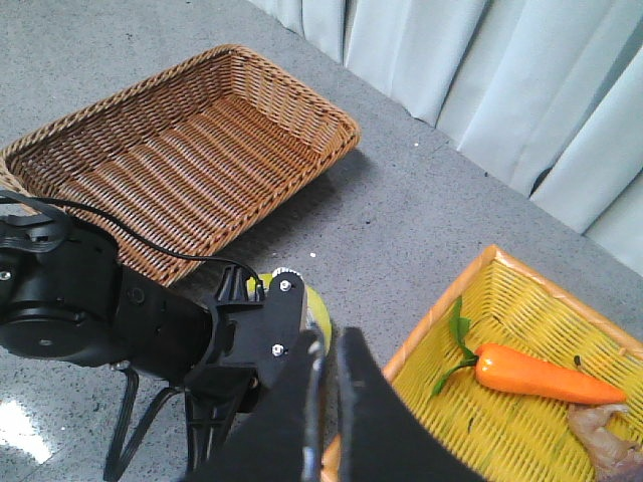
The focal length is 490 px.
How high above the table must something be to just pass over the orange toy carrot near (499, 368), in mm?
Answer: Its top is 48 millimeters up.
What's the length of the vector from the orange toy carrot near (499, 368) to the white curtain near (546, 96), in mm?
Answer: 289 millimeters
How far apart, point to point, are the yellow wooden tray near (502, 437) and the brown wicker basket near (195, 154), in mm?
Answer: Around 453 millimeters, point to point.
